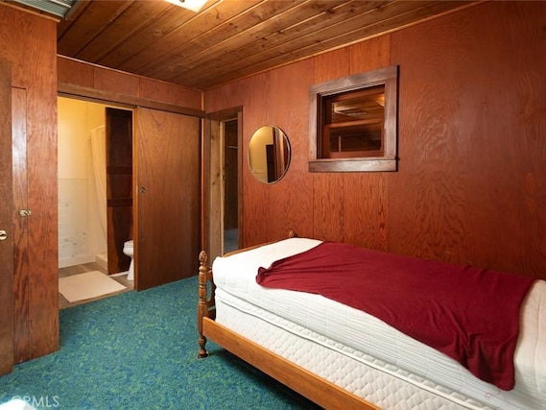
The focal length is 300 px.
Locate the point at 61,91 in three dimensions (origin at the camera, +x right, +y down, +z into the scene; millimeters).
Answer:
(-1835, -987, 2725)

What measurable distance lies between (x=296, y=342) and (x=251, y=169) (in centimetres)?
210

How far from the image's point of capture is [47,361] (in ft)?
6.95

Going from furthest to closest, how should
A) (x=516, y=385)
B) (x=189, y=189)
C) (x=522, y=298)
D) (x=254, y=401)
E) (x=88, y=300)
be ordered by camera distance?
(x=189, y=189) > (x=88, y=300) > (x=254, y=401) > (x=522, y=298) > (x=516, y=385)

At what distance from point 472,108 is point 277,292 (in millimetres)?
1709

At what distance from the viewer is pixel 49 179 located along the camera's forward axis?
2.22 metres

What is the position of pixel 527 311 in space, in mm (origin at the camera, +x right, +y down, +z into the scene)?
(1100, 460, 1276)

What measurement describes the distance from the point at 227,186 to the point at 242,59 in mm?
4031

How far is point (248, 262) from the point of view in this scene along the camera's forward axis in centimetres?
203

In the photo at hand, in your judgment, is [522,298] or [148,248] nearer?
[522,298]

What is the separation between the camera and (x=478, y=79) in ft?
6.25

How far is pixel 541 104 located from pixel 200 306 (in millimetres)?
2462

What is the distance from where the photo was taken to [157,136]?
345cm

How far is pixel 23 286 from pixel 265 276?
1.68 m

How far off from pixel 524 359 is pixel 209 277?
1785 mm

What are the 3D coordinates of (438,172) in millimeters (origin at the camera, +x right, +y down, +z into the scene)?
(1162, -229, 2098)

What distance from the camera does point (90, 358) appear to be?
214cm

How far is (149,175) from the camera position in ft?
11.2

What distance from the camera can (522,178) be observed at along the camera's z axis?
70.2 inches

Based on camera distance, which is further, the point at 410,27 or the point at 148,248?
the point at 148,248

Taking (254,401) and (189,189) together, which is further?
(189,189)

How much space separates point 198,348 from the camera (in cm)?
226

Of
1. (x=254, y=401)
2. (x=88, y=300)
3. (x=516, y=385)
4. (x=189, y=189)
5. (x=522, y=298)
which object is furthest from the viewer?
(x=189, y=189)
